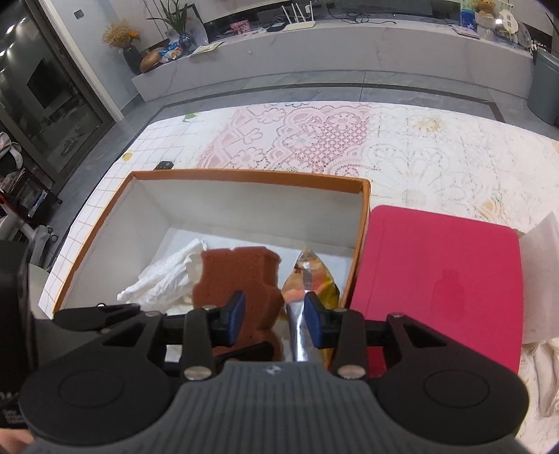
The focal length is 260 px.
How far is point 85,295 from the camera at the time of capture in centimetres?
25.6

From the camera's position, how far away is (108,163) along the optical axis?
153.3 centimetres

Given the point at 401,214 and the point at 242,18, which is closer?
the point at 401,214

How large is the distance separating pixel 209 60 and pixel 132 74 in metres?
1.031

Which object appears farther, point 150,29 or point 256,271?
point 150,29

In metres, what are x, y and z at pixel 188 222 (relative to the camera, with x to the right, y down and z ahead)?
(-0.131, -0.020, 0.366)

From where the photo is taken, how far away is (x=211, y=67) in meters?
1.572

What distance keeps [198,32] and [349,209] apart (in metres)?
2.084

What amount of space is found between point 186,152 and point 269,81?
128.7 cm

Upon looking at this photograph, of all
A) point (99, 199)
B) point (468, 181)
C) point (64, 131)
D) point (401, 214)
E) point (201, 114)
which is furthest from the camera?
point (64, 131)

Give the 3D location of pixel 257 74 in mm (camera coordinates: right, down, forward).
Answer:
(-141, -1109, 1548)

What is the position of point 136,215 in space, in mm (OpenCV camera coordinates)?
(-193, -28, 319)

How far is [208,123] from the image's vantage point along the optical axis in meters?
0.537

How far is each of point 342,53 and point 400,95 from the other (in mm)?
463

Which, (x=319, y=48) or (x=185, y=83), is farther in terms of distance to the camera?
(x=185, y=83)

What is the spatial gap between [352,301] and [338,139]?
1.041 feet

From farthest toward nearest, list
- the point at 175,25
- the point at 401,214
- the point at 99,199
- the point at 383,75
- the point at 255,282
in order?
the point at 175,25, the point at 383,75, the point at 99,199, the point at 255,282, the point at 401,214

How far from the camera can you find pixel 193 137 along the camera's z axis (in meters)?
0.521

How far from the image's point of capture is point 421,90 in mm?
1070

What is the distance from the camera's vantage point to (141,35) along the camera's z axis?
1.541m

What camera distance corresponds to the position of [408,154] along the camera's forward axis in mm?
339

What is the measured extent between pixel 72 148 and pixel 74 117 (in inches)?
11.67

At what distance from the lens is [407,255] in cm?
14.7
